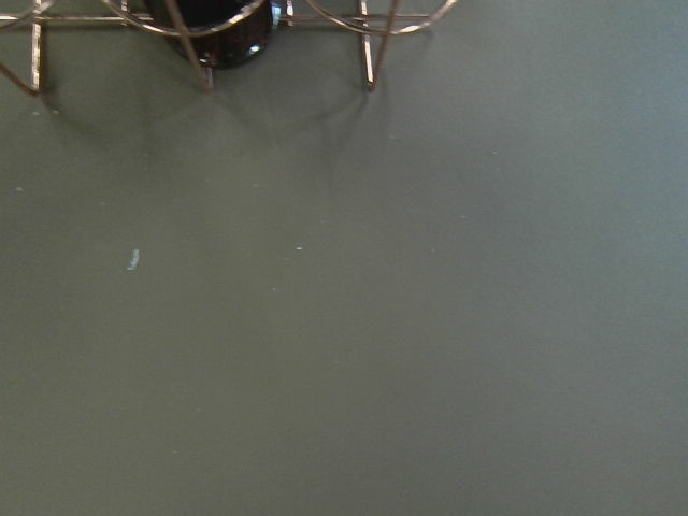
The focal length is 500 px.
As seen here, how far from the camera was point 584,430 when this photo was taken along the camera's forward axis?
270mm

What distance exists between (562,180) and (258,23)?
0.187 metres

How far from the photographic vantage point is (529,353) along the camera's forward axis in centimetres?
27.3

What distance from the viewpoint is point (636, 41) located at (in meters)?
0.305

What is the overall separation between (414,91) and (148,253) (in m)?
0.172

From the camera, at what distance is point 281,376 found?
0.853 feet

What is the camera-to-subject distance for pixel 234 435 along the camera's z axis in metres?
0.254

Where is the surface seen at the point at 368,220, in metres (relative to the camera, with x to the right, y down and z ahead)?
(0.013, -0.022, 0.275)

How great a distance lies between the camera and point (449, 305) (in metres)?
0.273

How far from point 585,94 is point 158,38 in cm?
24.9

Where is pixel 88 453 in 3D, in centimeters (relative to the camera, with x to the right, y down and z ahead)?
(-12.6, 9.5, 24.6)

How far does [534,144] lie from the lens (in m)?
0.290

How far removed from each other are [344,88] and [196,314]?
149 millimetres

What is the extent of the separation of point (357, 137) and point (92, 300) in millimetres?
165

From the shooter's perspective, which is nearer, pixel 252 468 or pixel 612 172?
pixel 252 468

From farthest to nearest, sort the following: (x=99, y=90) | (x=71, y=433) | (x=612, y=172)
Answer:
(x=612, y=172), (x=99, y=90), (x=71, y=433)

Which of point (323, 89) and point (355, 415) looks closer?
point (355, 415)

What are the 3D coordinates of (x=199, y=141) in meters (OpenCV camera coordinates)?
(-0.079, -0.065, 0.272)

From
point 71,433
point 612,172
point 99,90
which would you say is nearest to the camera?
point 71,433

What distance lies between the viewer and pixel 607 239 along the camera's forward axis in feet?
0.938

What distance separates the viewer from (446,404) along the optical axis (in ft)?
0.872

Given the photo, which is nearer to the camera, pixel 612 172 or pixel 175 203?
pixel 175 203

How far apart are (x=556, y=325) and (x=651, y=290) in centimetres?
6.1
